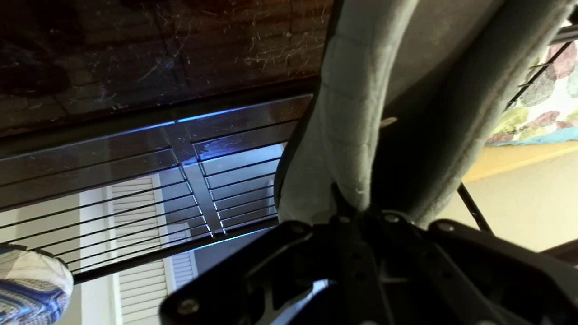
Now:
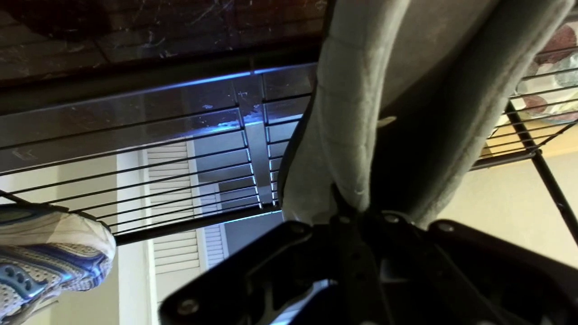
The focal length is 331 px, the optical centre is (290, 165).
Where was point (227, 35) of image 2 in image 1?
[172, 88]
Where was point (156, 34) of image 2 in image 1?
[108, 91]
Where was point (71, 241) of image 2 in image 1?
[29, 277]
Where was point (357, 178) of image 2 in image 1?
moved
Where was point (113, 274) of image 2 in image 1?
[76, 324]
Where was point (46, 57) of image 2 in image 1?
[8, 114]
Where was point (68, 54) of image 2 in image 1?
[29, 111]
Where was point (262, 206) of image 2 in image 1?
[213, 235]
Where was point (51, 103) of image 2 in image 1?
[12, 154]
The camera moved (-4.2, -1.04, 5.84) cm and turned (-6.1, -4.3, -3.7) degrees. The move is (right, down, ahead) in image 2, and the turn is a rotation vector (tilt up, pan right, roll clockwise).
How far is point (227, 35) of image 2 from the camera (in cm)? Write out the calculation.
Match in image 1: (172, 88)
Lens distortion: small
Without the rotation = (172, 88) rotated by (6.1, 4.3, 3.7) degrees = (202, 45)
Disparity in x = 202 − 227 = -25 px
Pixels from centre = 202 − 290 = -88 px
Depth = (focal length × move right − pixels from centre × move ahead) / disparity = (331 × (-4.2) − (-88) × 5.84) / (-25) = (-1390.2 − (-513.92)) / (-25) = -876.28 / (-25) = 35.1 cm
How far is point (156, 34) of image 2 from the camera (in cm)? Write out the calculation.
Match in image 1: (108, 91)
Lens distortion: small
Without the rotation = (108, 91) rotated by (6.1, 4.3, 3.7) degrees = (140, 46)
Disparity in x = 140 − 156 = -16 px
Pixels from centre = 140 − 290 = -150 px
Depth = (focal length × move right − pixels from centre × move ahead) / disparity = (331 × (-4.2) − (-150) × 5.84) / (-16) = (-1390.2 − (-876)) / (-16) = -514.2 / (-16) = 32.1 cm
